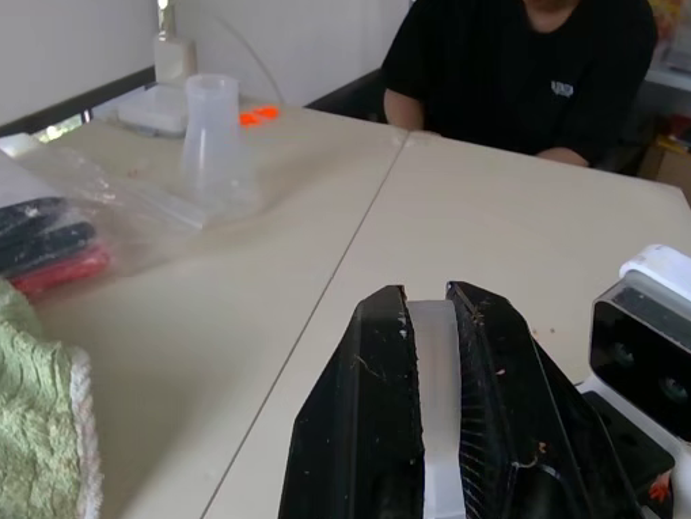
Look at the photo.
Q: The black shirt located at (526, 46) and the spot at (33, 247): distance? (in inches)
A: About 33.3 in apart.
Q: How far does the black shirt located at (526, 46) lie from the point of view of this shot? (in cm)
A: It's 93.3 cm away.
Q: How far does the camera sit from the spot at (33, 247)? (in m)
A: 0.405 m.
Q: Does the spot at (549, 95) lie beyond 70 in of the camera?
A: no
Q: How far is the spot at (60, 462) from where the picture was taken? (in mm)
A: Its depth is about 279 mm.
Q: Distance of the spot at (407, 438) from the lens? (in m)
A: 0.061 m.
